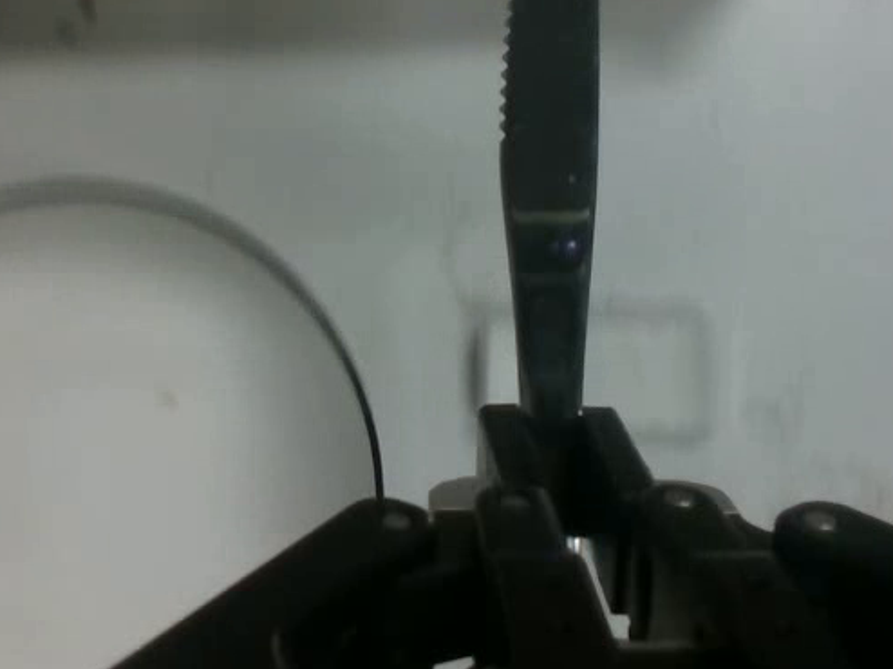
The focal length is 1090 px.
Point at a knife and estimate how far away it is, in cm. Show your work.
Pixel: (548, 201)
Endpoints: (503, 129), (597, 131)
Span in the image = sqrt((597 - 503)^2 + (131 - 129)^2) = 94 px
Actual span ≈ 1.4 cm
Distance = focal length * actual span / span in the image = 1090 * 1.4 / 94 = 16.2 cm
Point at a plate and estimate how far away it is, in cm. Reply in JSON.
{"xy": [62, 452], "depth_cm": 33.4}
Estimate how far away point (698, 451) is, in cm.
33.0
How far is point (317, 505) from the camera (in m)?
0.33
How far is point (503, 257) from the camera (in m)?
0.34
